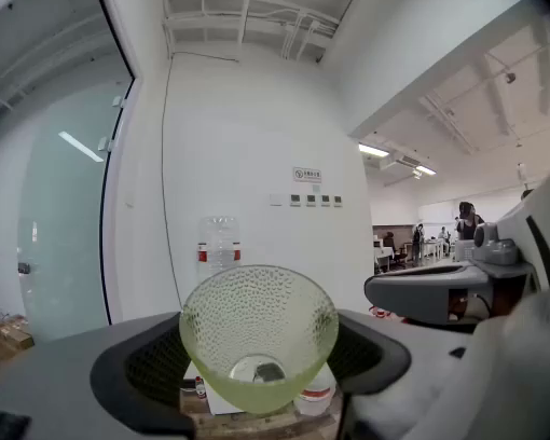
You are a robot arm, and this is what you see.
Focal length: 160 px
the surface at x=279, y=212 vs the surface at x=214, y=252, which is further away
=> the surface at x=279, y=212
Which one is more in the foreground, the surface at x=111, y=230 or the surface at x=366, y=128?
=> the surface at x=111, y=230
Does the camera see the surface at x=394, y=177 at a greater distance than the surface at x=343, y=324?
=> yes
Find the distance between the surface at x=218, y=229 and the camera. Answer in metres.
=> 0.847 metres
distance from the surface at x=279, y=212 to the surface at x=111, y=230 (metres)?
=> 1.101 metres
